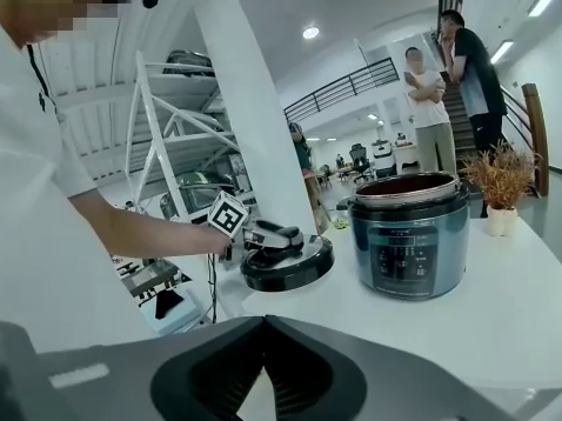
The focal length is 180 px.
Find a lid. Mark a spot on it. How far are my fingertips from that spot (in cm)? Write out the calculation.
Where the fingertips would meet: at (257, 314), depth ≈ 10.7 cm
Lid: at (294, 272), depth ≈ 34.7 cm
Ahead = object depth - fingertip depth = 34.7 - 10.7 = 24.0 cm
Right of the fingertips ≈ 5.9 cm
Down from the fingertips ≈ 3.0 cm
Total distance = √(ahead² + right² + down²) = √(24.0² + 5.9² + 3.0²) = 24.9 cm
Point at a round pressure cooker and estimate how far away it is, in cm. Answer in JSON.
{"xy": [409, 221], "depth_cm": 22.4}
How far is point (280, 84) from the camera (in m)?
5.591
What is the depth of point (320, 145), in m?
6.445
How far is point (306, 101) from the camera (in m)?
5.623
